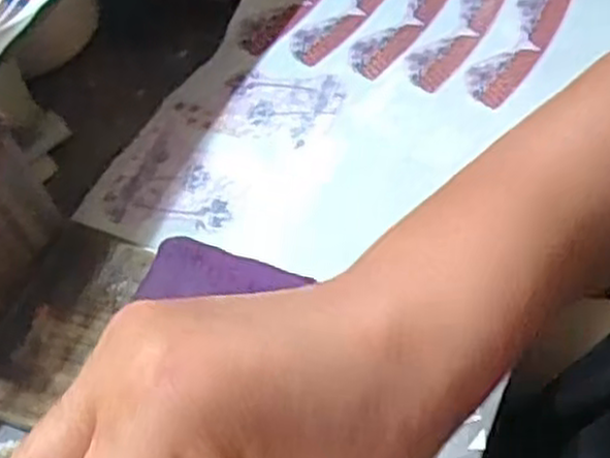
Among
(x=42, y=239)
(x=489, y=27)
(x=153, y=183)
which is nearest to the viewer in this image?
(x=42, y=239)

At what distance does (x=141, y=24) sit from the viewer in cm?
57.1

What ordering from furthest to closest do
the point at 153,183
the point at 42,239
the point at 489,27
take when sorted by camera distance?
1. the point at 489,27
2. the point at 153,183
3. the point at 42,239

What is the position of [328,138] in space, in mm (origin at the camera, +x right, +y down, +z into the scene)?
(16, -58, 511)

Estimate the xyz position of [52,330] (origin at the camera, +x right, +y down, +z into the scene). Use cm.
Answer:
(-13.8, 5.5, 43.1)

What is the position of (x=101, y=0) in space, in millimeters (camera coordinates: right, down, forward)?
(-142, -159, 563)

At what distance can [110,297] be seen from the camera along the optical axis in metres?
0.434

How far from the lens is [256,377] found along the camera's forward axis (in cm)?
16.8

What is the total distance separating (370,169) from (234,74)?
0.421 ft

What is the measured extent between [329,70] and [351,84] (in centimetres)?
2.0

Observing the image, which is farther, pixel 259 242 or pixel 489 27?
pixel 489 27

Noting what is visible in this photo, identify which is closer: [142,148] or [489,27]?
[142,148]

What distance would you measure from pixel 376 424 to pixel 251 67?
0.419 m

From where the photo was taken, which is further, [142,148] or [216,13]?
[216,13]

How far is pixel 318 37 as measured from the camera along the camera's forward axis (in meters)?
0.573

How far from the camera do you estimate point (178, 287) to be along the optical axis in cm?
39.6

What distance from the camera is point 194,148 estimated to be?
0.517 meters

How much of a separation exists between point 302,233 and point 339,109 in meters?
0.094

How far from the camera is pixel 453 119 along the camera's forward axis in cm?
51.7

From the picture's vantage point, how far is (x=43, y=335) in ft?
1.411

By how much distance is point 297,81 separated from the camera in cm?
54.7

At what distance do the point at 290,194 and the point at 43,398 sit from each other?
18.8cm

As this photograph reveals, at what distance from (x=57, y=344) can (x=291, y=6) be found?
30.7 centimetres
